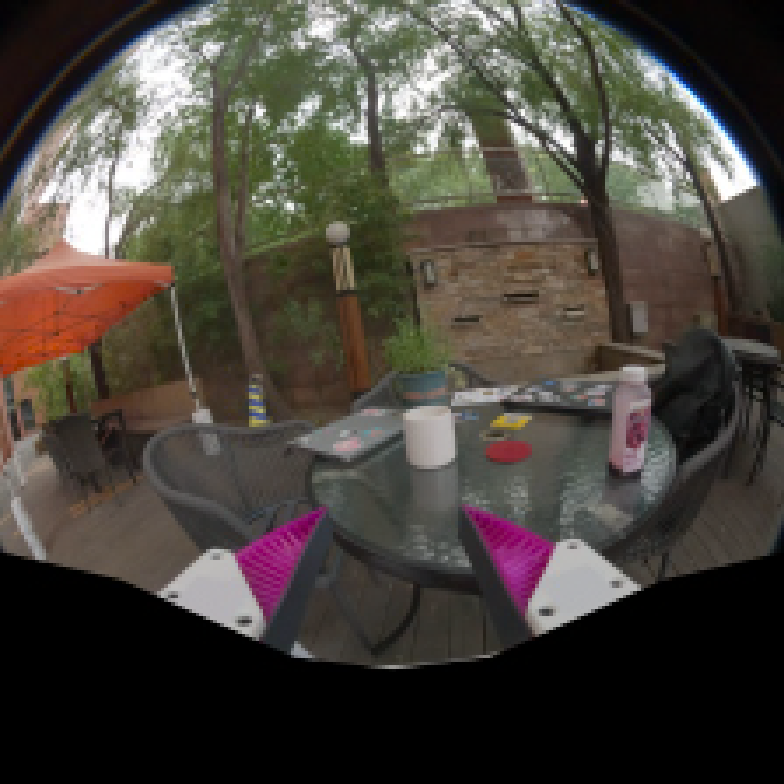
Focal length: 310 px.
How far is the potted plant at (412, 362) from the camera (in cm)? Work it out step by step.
Physical size ≈ 16.1 cm
Edges: (390, 362), (446, 362)
Apparent size = 446 - 390 = 56 px
Depth = focal length × physical size / apparent size = 310 × 16.1 / 56 = 89.1 cm
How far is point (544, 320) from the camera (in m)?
3.370
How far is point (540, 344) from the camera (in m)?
3.433
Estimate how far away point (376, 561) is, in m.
0.342
